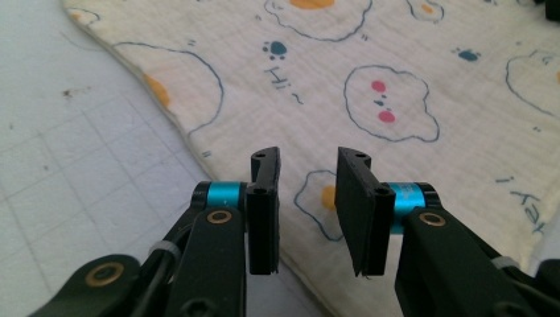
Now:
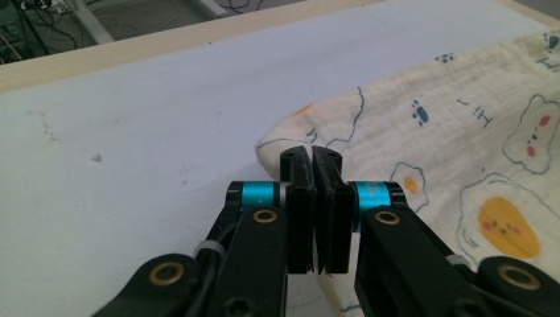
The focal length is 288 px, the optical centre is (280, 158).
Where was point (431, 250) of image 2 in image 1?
on the gripper
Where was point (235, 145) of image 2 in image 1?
out of view
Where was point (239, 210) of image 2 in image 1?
on the gripper
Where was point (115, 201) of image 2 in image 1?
out of view
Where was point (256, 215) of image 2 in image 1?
on the gripper
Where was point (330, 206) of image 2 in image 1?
on the gripper
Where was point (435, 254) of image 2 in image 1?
on the gripper
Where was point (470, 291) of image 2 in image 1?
on the gripper
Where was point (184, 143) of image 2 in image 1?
out of view
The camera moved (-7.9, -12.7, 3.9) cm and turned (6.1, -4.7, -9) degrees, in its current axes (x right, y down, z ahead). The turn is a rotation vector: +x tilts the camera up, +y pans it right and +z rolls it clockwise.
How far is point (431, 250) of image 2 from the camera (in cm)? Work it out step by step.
Match in image 1: it moves with the camera, so can't triangulate
Estimated depth ≈ 6.0 cm
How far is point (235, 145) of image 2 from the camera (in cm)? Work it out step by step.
Match in image 1: out of view, so can't triangulate
Estimated depth ≈ 19.6 cm
